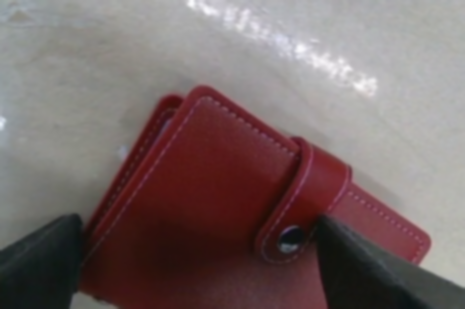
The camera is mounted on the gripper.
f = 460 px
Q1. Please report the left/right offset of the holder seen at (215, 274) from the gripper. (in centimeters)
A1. Right: 0.6 cm

